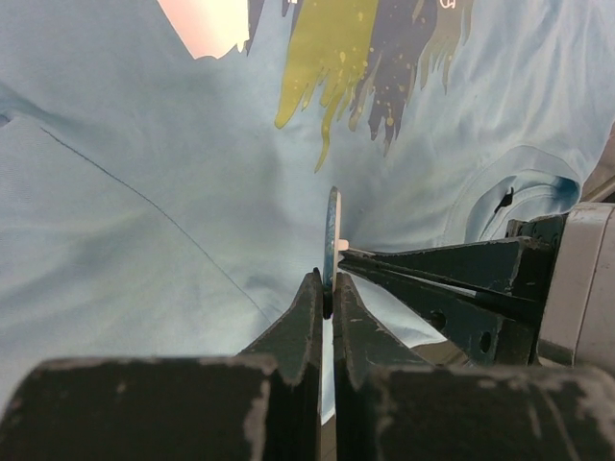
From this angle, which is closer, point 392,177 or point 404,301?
point 404,301

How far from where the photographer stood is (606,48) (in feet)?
1.22

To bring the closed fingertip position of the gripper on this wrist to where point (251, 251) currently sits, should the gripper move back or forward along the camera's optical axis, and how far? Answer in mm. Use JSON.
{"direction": "forward", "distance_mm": 62}

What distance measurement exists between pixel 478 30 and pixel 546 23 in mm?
89

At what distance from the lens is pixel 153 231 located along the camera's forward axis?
185 millimetres

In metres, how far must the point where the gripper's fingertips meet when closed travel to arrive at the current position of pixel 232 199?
0.08

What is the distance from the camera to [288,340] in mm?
87

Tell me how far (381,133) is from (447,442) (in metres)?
0.23

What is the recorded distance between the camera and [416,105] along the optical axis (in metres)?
0.26

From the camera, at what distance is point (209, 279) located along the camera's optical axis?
20.2cm

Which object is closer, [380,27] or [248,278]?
[248,278]

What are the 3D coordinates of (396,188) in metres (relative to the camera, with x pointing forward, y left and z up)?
(0.259, -0.056, 0.026)

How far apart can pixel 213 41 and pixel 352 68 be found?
0.257 ft

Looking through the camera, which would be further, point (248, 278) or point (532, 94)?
point (532, 94)

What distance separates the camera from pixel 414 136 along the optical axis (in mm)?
262

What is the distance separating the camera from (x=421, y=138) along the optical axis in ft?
0.87

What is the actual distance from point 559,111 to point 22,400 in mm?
416

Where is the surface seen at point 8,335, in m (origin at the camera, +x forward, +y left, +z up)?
(0.163, 0.113, -0.040)

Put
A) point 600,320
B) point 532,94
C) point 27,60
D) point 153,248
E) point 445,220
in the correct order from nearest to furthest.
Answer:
point 600,320 < point 27,60 < point 153,248 < point 445,220 < point 532,94

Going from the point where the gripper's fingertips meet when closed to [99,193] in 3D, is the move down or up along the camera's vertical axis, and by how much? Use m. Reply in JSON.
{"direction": "up", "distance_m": 0.034}

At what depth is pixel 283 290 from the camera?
0.737 feet

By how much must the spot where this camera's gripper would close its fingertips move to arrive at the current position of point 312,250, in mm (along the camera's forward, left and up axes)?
(82, 5, 8)

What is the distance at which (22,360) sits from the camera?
0.548 ft

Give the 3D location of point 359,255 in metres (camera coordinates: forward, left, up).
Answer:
(0.223, -0.029, -0.014)

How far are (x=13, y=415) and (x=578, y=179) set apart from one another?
41.3 cm

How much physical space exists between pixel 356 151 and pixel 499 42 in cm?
15.5

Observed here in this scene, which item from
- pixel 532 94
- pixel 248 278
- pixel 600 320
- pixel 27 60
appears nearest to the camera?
pixel 600 320
